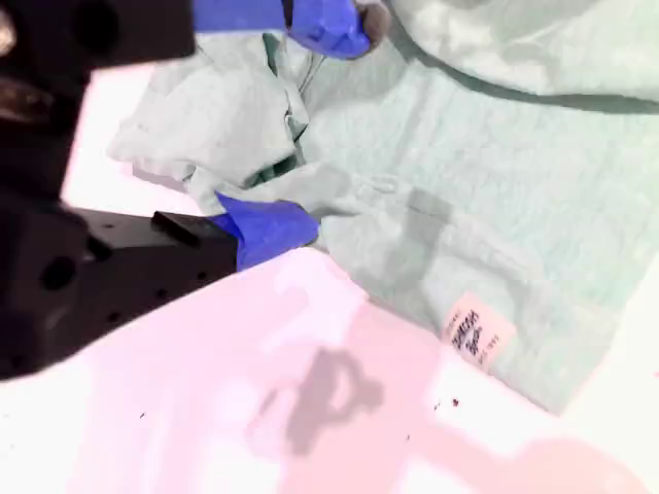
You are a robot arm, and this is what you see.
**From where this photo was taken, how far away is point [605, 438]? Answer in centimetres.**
approximately 10.8 cm

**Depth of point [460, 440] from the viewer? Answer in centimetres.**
approximately 13.4 cm

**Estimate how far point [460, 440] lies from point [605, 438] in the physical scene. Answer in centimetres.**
approximately 4.2 cm

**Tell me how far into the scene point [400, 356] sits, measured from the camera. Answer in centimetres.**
approximately 14.8 cm

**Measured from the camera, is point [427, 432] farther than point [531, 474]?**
yes

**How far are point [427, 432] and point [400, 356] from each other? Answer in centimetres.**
approximately 2.7 cm

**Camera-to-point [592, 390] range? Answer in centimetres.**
approximately 10.9 cm

